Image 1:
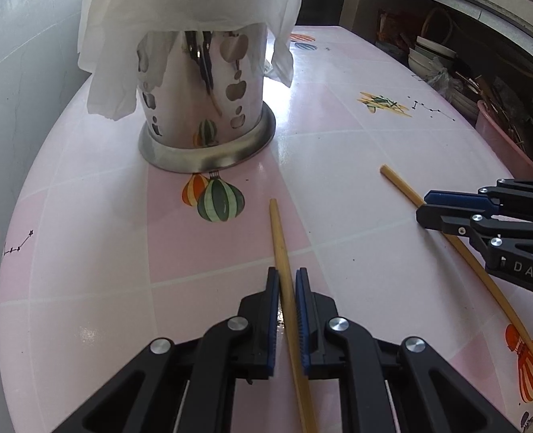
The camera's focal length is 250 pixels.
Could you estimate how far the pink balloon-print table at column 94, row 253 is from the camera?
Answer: I'd say 12.8 cm.
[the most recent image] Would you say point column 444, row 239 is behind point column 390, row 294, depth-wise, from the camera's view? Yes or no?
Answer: Yes
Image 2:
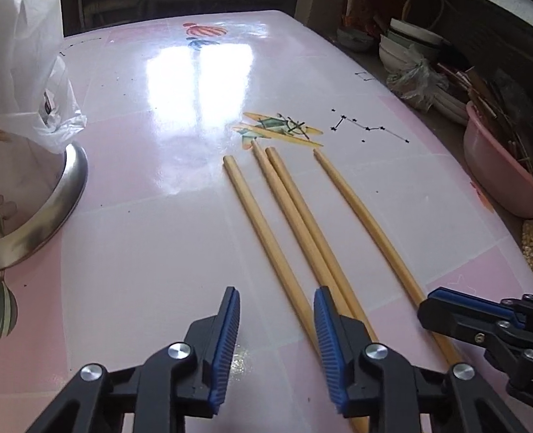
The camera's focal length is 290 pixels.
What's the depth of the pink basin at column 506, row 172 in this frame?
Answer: Depth: 34.8 cm.
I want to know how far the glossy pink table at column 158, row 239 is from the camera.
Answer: 14.8 cm.
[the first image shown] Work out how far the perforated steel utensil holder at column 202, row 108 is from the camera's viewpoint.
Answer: Somewhere near 14.0 cm.
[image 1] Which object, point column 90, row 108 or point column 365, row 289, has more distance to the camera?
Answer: Point column 365, row 289, by depth.
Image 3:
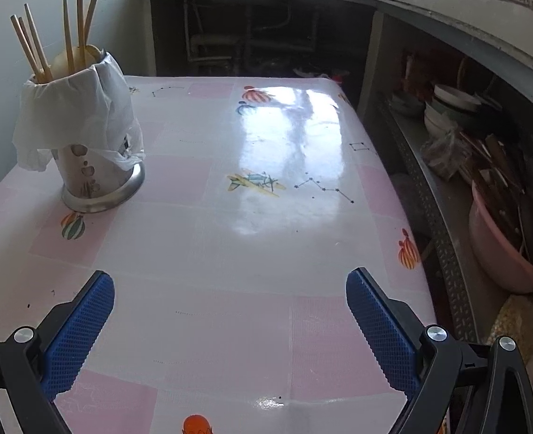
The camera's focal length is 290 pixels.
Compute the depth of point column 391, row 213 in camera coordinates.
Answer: It's roughly 33.3 cm from the lens.
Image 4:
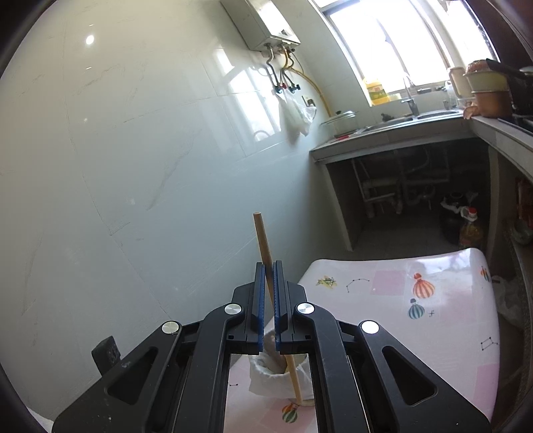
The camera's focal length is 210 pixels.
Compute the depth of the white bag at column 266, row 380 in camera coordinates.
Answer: Estimated at 22.4 cm.
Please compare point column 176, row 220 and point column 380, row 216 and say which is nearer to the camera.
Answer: Point column 176, row 220 is the nearer one.
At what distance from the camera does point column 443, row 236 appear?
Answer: Its depth is about 98.9 cm.
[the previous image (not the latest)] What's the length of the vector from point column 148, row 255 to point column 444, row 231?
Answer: Roughly 50.7 cm in a straight line.
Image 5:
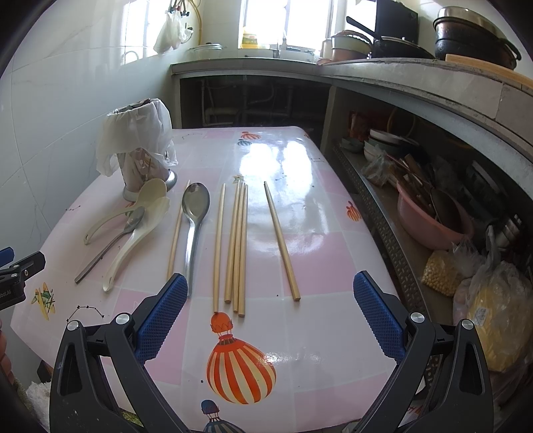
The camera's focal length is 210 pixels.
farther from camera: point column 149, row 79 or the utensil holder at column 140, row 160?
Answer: The farther one is point column 149, row 79.
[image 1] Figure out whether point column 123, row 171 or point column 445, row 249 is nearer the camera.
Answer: Point column 445, row 249, by the look of it.
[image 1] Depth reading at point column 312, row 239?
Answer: That's 14.4 cm.
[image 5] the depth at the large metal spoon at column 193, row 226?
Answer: Depth: 27.2 cm.
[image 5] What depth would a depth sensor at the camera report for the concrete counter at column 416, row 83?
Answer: Close to 24.1 cm.
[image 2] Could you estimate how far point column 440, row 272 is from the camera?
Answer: Looks like 16.1 cm.
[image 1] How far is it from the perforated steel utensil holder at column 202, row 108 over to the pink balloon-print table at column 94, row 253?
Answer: Approximately 11.4 cm.
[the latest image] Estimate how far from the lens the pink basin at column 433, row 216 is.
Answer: Somewhere near 39.2 cm.
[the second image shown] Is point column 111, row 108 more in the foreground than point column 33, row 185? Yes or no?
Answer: No
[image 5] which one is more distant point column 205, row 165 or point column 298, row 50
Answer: Point column 298, row 50 is the more distant one.
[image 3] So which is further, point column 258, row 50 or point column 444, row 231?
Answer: Point column 258, row 50 is farther.
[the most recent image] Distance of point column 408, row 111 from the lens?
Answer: Depth: 33.8 cm.
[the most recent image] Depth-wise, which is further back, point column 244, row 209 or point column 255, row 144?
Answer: My answer is point column 255, row 144.
